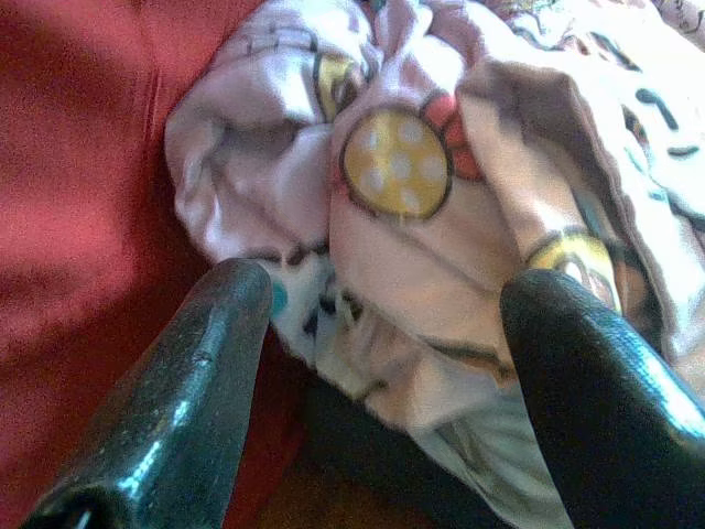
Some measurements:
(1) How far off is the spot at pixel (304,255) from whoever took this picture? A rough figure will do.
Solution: 28 cm
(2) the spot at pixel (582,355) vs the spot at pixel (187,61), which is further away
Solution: The spot at pixel (187,61)
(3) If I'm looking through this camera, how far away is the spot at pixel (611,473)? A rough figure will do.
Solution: 6 cm
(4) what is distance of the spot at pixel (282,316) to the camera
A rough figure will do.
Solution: 29 cm
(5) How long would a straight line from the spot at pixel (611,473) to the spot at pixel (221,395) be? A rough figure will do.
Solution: 6 cm
